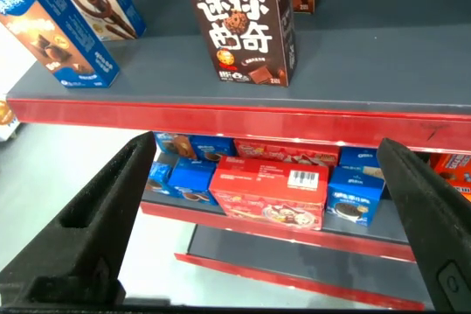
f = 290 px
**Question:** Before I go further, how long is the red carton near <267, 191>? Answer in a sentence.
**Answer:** It's about 23.9 cm long.

